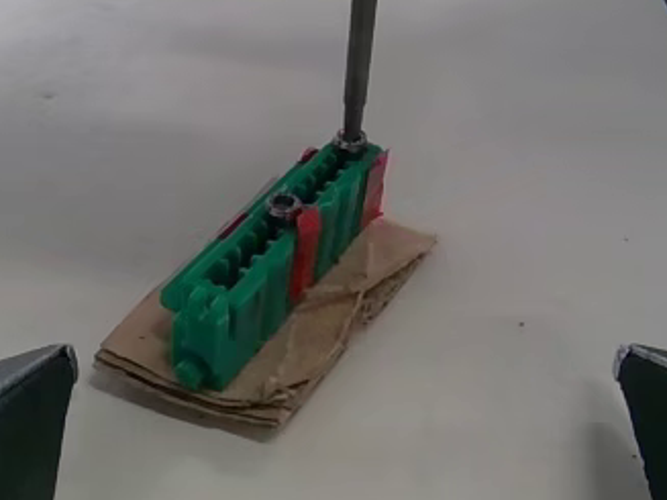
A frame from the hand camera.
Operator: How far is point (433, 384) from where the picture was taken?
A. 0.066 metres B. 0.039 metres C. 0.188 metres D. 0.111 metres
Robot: D
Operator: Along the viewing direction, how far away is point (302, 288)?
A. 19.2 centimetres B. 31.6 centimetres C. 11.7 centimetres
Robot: C
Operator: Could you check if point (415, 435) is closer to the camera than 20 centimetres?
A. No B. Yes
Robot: B
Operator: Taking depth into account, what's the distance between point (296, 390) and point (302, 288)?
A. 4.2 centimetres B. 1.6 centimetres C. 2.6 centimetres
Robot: B
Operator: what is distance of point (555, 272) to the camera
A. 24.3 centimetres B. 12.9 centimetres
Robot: B
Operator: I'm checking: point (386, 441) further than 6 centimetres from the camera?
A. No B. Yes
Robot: B
